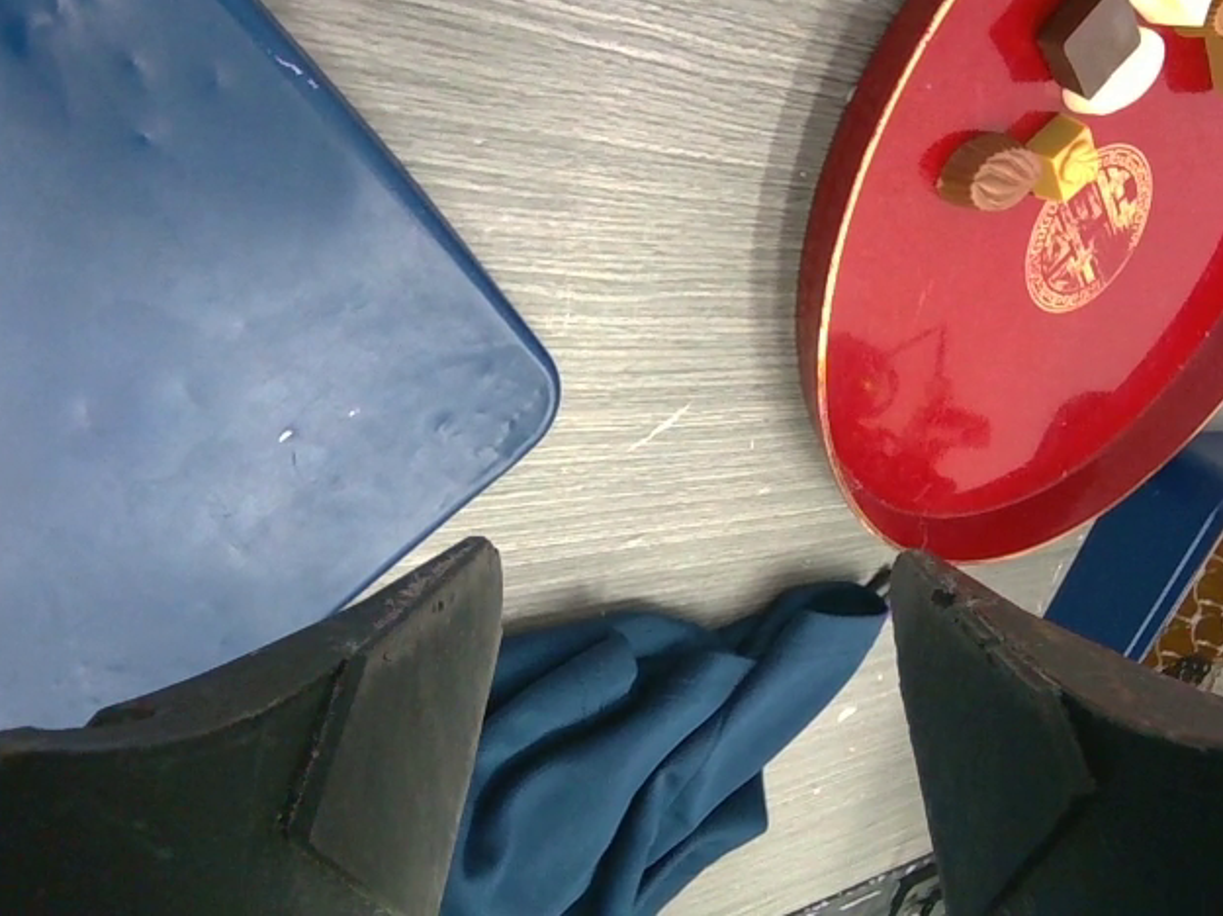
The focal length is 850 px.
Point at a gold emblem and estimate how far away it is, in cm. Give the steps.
Position in the image: (1087, 228)
Edge pixels: (1029, 294), (1148, 172)
Size in pixels = sqrt((1148 - 1029)**2 + (294 - 172)**2) = 170 px
Actual size ~ 7.0 cm
Distance = focal length * actual size / size in pixels = 850 * 7.0 / 170 = 35.0 cm
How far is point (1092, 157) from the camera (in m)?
0.299
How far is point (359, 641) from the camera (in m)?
0.095
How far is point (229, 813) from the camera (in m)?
0.064
